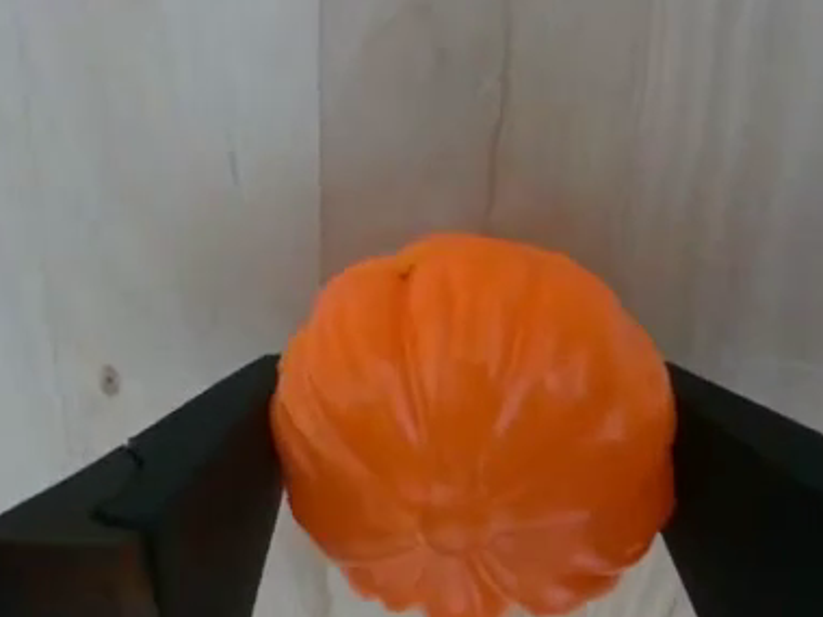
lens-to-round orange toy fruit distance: 3 inches
